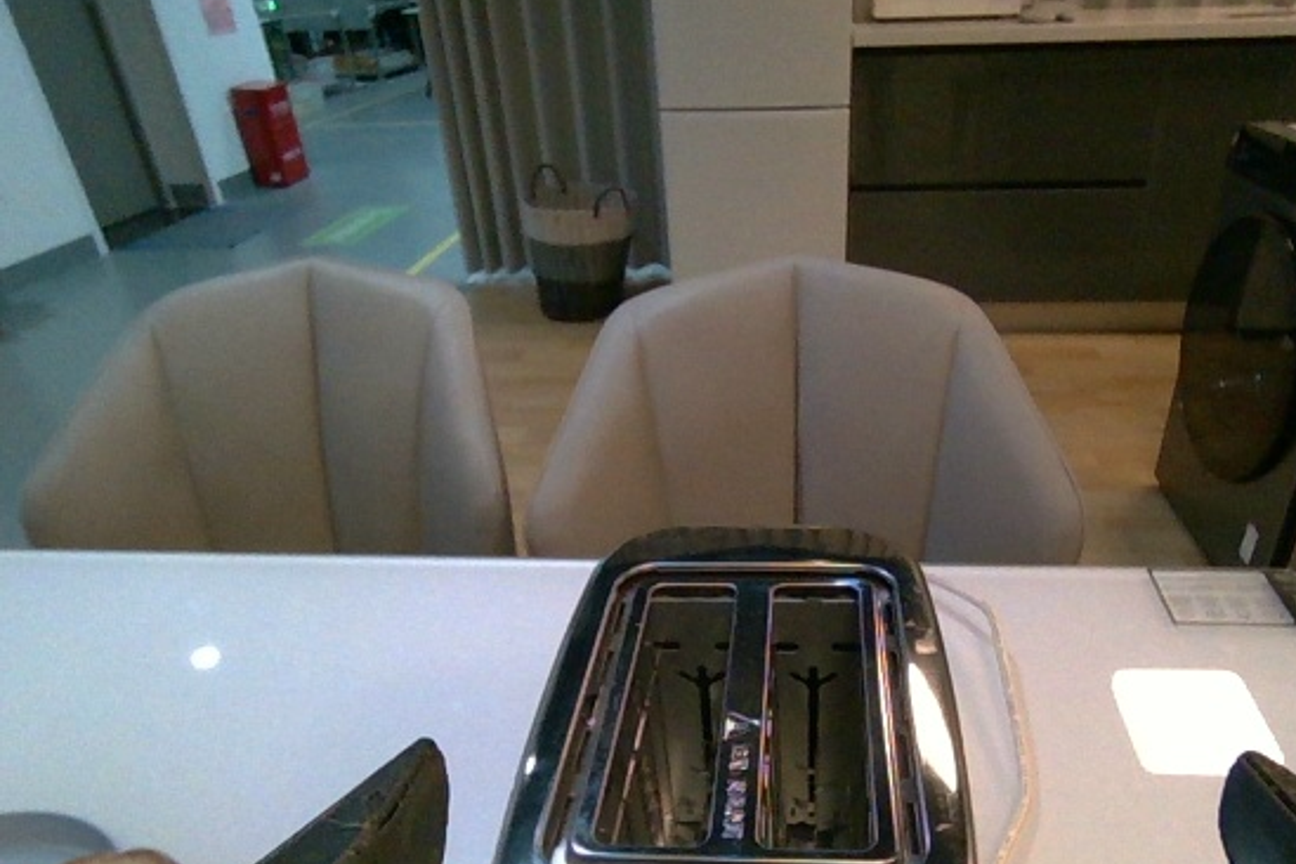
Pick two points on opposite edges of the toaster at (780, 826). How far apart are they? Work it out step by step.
Actual span ~ 14.9 cm
Opposite edges: (504, 826), (971, 826)
Span in the image = 971 - 504 = 467 px
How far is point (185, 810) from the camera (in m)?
0.555
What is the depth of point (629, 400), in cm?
86.6
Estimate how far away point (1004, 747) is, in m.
0.587
